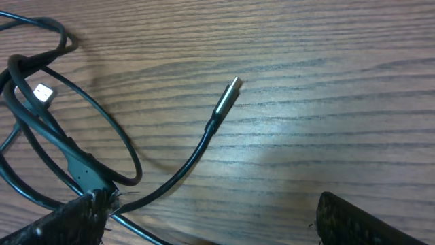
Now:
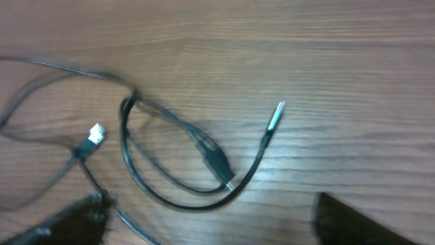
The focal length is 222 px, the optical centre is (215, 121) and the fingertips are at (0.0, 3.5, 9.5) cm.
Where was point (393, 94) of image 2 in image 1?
[423, 6]
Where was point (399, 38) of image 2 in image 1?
out of view
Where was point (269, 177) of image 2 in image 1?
[250, 129]
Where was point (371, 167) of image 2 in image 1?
[385, 109]
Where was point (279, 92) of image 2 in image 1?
[263, 19]
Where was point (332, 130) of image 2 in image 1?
[332, 63]
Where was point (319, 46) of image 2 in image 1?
out of view
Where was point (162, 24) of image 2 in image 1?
out of view
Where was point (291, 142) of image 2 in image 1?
[277, 83]
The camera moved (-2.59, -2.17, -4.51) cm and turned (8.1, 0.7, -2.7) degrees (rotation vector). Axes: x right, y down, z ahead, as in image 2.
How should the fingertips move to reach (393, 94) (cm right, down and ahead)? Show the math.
Same point in image 1: (423, 6)
Lens distortion: small
Corrected for the turn = (423, 6) rotated by (-8.1, -0.7, 2.7) degrees = (411, 53)
Parallax in y = 53 - 94 = -41 px
Pixels from centre = 53 - 121 = -68 px
Depth = (focal length · move down - pixels from centre · move ahead) / parallax = (222 · (-2.17) - (-68) · (-4.51)) / (-41) = (-481.74 - 306.68) / (-41) = -788.42 / (-41) = 19.2 cm
Right of the camera ≈ 15.6 cm
Down from the camera ≈ -2.3 cm
Offset = (right, down, depth) - fingertips = (15.6, -2.3, 19.2) - (0.0, 3.5, 9.5) = (15.6, -5.8, 9.7) cm
Would the fingertips close on that exact spot? no
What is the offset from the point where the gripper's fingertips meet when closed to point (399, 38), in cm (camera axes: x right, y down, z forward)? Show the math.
Same point in image 1: out of view, so can't triangulate
Estimated depth ≈ 20.5 cm
Right of the camera ≈ 17.2 cm
Down from the camera ≈ -7.8 cm
Offset = (right, down, depth) - fingertips = (17.2, -7.8, 20.5) - (0.0, 3.5, 9.5) = (17.2, -11.3, 11.0) cm
Would the fingertips close on that exact spot? no
